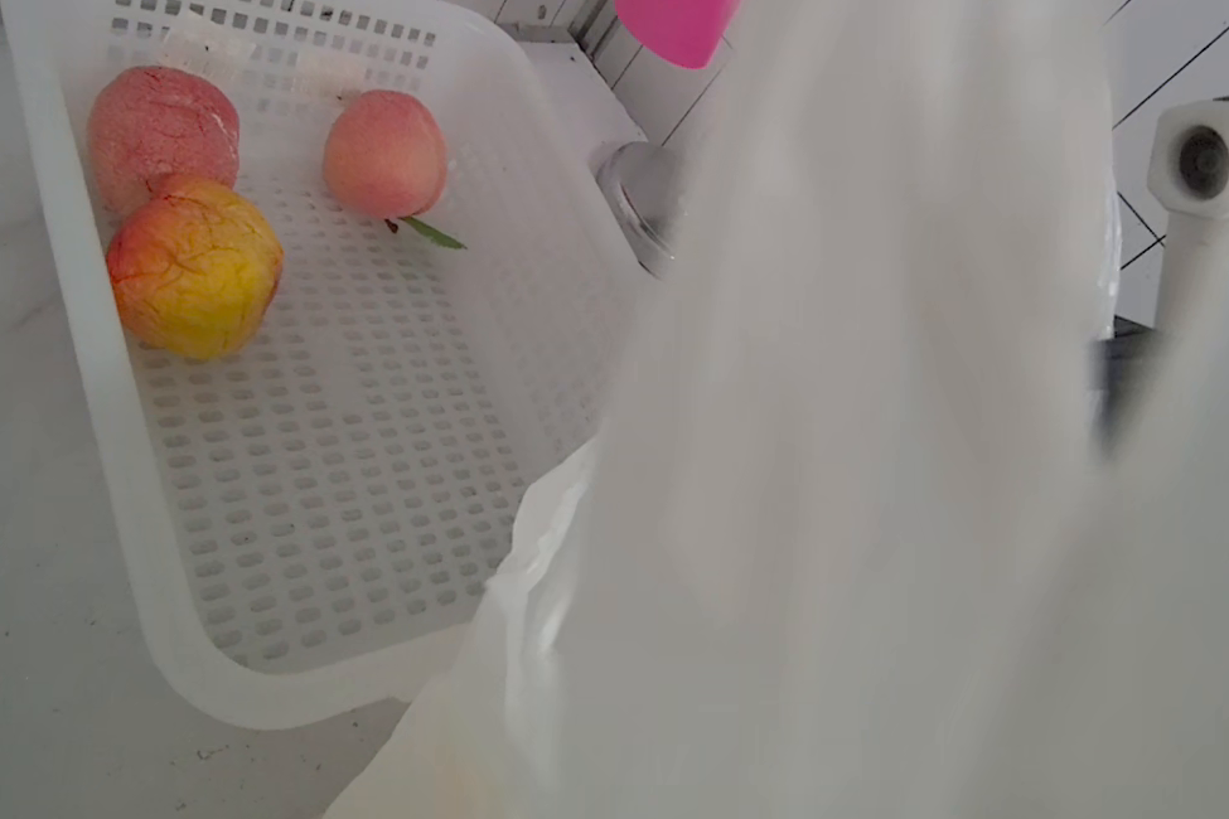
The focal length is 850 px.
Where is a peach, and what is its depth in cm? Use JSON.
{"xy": [386, 155], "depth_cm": 46.9}
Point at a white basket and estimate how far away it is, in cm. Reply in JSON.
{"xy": [319, 470], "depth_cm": 39.8}
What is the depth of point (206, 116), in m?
0.400
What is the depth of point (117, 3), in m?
0.395
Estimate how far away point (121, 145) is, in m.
0.377
